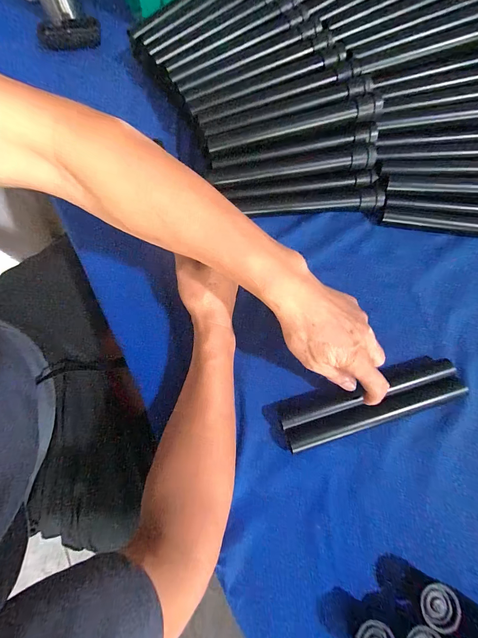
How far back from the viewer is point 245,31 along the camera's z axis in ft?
1.497

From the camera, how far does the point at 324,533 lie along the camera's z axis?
1.010 ft

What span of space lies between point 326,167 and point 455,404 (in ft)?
1.165

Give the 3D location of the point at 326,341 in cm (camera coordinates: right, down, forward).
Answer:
(8.1, 2.1, 26.4)

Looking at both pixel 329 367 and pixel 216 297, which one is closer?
pixel 329 367

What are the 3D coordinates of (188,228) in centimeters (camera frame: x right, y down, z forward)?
(-4.2, -7.5, 23.8)

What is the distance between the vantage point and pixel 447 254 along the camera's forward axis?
41.9cm

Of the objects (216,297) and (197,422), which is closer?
(197,422)

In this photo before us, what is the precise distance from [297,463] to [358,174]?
0.408 metres

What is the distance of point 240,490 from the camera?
332 millimetres

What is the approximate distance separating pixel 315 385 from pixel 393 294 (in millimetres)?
184

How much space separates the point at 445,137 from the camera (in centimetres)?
42.3

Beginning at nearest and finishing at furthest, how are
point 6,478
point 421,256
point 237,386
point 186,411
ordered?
point 6,478 < point 186,411 < point 237,386 < point 421,256

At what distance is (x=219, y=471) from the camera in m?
0.277

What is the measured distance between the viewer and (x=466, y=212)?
0.418 m

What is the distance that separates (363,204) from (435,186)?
3.94 inches

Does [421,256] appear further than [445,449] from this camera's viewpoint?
Yes

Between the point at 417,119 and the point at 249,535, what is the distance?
0.597m

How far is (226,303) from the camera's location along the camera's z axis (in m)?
0.333

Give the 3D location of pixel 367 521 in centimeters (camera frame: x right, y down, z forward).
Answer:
(13.8, 21.6, 30.6)

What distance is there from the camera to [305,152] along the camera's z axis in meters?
0.420

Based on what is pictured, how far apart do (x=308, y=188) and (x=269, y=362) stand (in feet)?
0.876

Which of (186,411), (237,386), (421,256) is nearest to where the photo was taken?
(186,411)
